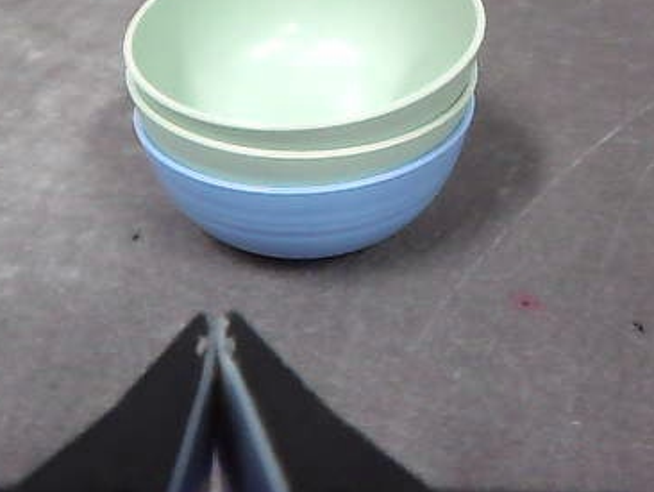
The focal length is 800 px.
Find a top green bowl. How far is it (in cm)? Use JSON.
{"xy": [301, 45], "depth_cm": 36.2}
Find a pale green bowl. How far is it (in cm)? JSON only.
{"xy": [226, 161], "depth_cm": 27.3}
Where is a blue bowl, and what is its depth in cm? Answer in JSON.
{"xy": [324, 220], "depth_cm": 28.3}
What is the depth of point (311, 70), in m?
0.37
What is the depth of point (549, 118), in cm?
39.2
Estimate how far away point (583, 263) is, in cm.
30.9
